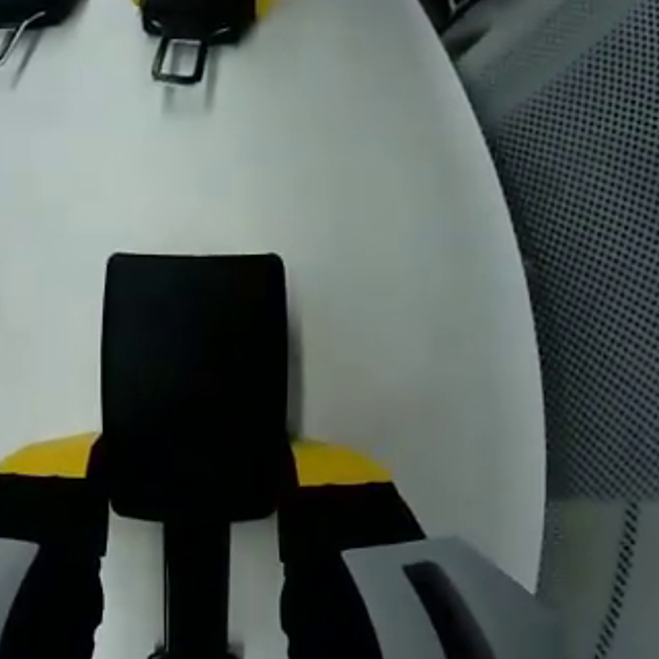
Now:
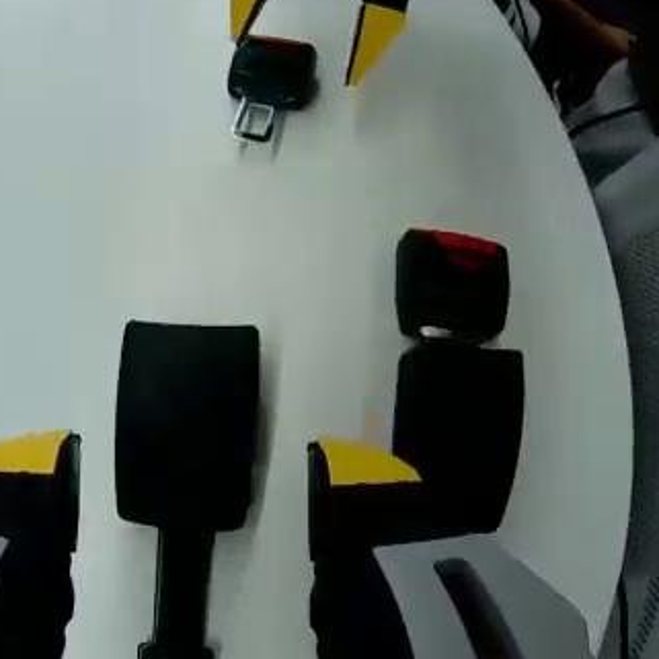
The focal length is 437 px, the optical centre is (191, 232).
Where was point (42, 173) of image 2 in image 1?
out of view
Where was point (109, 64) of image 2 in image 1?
out of view
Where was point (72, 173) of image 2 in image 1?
out of view
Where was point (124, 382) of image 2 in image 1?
out of view
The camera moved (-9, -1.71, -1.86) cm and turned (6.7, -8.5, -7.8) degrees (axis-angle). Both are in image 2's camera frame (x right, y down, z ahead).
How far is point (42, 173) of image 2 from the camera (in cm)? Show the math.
Same point in image 1: out of view, so can't triangulate
Depth: about 23.5 cm
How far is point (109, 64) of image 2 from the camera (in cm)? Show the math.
Same point in image 1: out of view, so can't triangulate
Depth: about 28.2 cm
